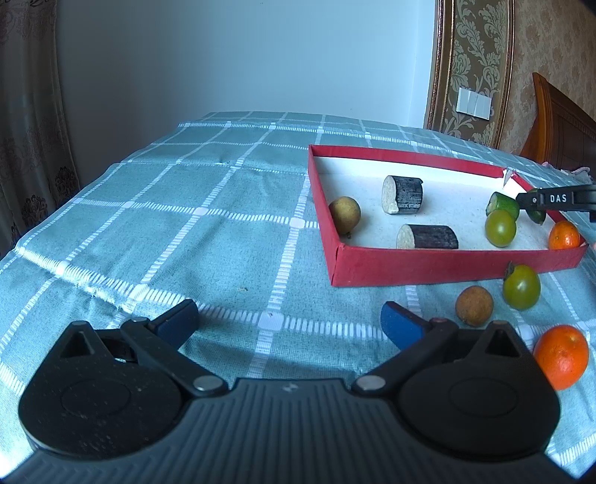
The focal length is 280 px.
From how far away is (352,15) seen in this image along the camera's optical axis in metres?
0.611

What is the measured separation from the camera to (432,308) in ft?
0.514

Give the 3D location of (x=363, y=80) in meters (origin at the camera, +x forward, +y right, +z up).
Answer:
(0.736, 0.223, 0.478)

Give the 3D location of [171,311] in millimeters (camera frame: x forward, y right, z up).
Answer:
(112, -52, -33)

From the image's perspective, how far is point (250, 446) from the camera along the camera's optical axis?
4.1cm

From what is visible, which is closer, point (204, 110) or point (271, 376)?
point (271, 376)

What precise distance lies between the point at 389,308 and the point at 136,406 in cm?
11.6

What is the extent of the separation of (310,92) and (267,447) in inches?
33.44

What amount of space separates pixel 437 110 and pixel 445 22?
303 mm

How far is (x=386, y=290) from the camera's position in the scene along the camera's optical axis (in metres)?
0.170

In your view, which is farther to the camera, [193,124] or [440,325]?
[193,124]

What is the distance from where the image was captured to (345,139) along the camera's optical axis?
0.451 meters

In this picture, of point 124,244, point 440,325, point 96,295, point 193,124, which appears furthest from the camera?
point 193,124

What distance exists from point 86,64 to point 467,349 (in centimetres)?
103.1

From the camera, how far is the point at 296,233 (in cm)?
21.8

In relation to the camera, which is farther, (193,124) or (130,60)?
(130,60)

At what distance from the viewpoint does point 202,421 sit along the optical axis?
4.6 cm

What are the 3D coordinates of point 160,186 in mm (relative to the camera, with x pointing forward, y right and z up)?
(282, -144, 56)

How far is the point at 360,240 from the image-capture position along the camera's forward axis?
20.8cm

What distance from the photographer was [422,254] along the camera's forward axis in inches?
5.92

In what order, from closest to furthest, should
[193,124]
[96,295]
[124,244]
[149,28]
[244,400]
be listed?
[244,400], [96,295], [124,244], [193,124], [149,28]

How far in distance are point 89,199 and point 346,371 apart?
316 mm

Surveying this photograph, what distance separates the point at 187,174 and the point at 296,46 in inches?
23.98
